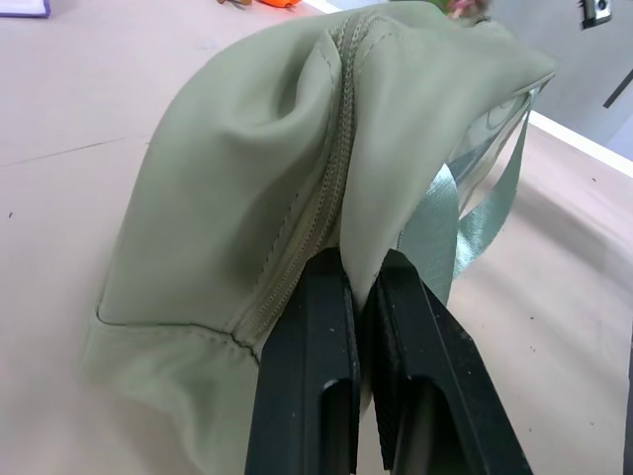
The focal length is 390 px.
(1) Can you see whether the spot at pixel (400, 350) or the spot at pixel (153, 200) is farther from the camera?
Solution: spot at pixel (153, 200)
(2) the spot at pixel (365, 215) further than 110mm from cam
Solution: Nope.
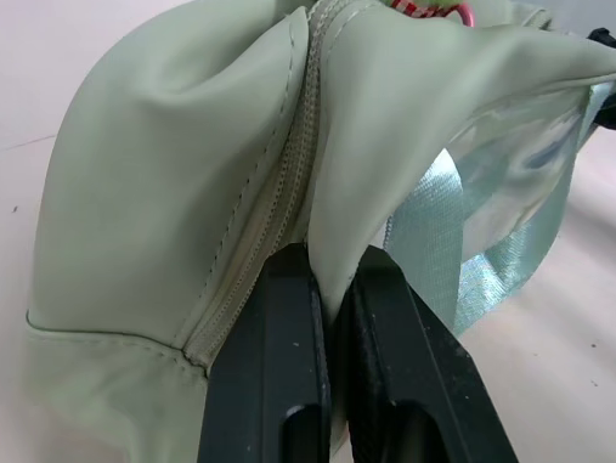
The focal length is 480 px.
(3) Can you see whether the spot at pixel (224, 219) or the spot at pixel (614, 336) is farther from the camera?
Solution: spot at pixel (614, 336)
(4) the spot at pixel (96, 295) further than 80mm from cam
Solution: Yep.
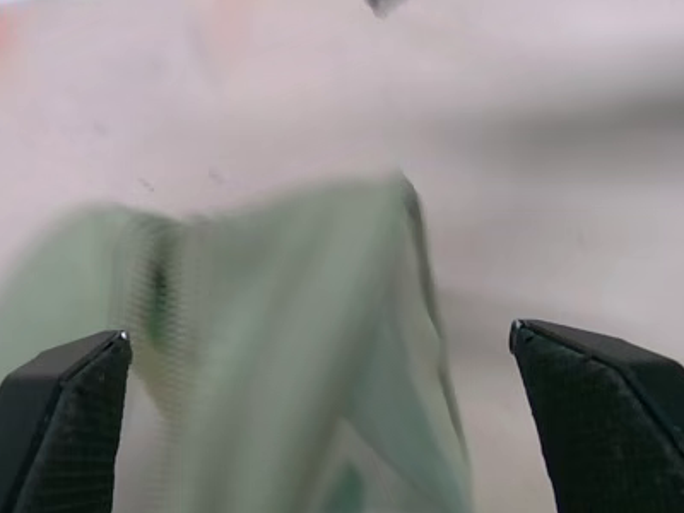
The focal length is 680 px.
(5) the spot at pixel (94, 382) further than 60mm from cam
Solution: Yep.
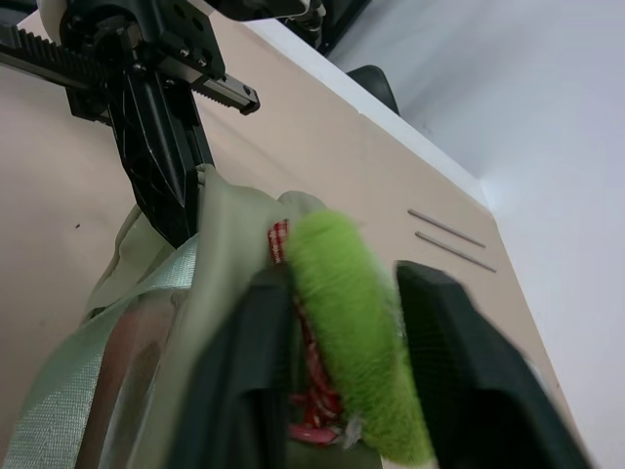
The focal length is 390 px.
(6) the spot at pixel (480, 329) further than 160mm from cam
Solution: Nope.
